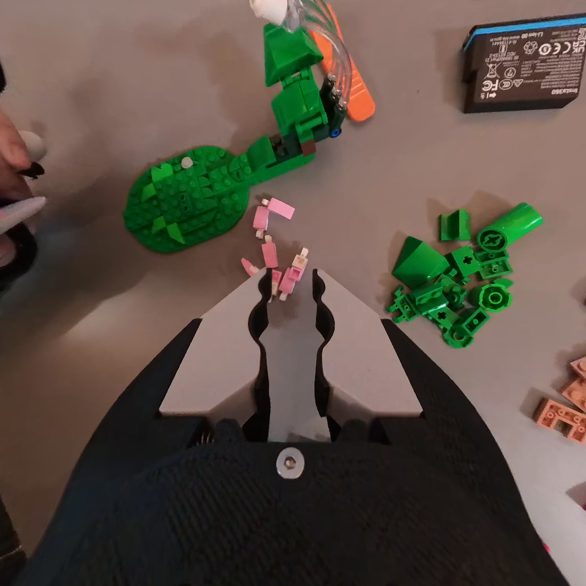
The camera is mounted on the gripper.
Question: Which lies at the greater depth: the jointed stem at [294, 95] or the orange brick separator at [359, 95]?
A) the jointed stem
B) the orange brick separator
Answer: B

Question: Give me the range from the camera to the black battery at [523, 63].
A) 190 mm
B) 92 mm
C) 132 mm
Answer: C

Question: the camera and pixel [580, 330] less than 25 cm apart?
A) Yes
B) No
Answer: A

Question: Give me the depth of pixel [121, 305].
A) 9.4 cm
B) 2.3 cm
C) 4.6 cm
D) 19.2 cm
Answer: D

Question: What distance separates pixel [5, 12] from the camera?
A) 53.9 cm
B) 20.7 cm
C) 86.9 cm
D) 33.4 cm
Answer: B

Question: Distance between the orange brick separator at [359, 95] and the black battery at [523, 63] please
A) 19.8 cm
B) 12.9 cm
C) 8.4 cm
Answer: C

